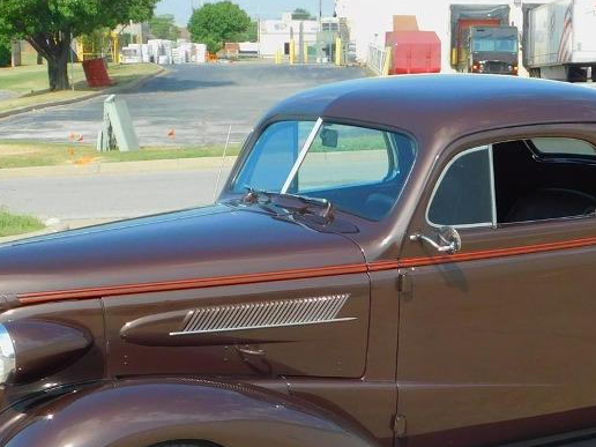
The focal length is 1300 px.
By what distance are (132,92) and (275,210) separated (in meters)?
41.8

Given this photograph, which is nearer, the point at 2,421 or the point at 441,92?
the point at 2,421

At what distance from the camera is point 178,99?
40.6 m

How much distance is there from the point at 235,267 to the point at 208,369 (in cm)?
35

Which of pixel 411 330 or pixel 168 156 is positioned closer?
pixel 411 330

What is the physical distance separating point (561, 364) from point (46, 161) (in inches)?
651

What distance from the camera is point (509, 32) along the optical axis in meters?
52.2

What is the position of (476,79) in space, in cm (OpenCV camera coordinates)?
(75, -61, 550)

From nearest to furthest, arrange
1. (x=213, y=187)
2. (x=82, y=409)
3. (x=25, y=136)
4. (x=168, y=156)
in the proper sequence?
(x=82, y=409) < (x=213, y=187) < (x=168, y=156) < (x=25, y=136)

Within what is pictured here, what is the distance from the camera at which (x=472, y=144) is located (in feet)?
15.9

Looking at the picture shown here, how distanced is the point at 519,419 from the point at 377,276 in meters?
0.88

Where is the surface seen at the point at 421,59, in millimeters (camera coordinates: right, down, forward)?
(4562, -6023, 48454)

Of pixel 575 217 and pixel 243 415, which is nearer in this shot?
pixel 243 415

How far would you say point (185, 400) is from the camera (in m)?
4.11

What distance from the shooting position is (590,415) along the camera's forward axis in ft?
16.7

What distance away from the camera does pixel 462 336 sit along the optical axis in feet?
15.5

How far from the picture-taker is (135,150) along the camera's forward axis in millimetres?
21722

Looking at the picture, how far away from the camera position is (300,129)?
530 centimetres

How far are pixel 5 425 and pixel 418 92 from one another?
2.08m

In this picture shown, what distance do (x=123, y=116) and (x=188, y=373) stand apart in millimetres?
18513

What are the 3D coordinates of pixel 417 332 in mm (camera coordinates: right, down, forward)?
(430, 390, 4648)

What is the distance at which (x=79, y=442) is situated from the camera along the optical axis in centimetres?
393

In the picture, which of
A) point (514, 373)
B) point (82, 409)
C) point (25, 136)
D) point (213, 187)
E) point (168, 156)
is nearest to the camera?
point (82, 409)
